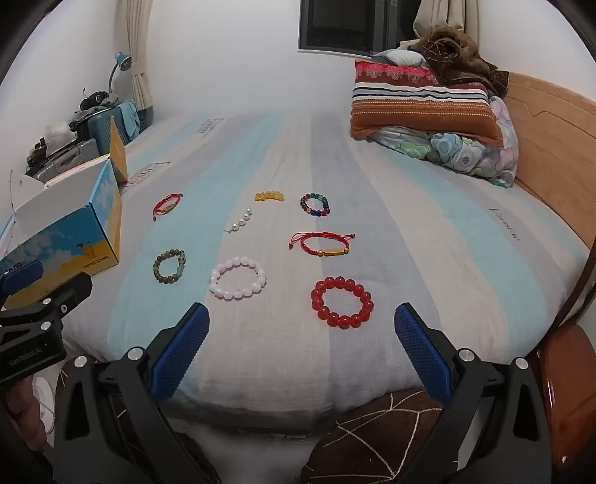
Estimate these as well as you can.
What is the true 3D distance from the surface at (313, 427) to the surface at (126, 223)? Reply in plain English.
Looks like 0.477 metres.

What is the true 3D distance from the surface at (275, 61) to the surface at (476, 333)? Reply in plain English.
Looks like 1.433 metres.

What is the true 3D distance from the surface at (229, 135) to the surface at (230, 183)? Reply in plain English.
Looks like 0.532 metres.

Is it the surface at (476, 333) or the surface at (126, 223) that's closer to the camera? Reply in plain English.
the surface at (476, 333)

Which one's further back, the surface at (313, 427) or the surface at (230, 183)? Reply in plain English.
The surface at (230, 183) is the more distant one.

Which is closest to the camera between the surface at (229, 135) and the surface at (487, 136)? Reply in plain English.
the surface at (487, 136)

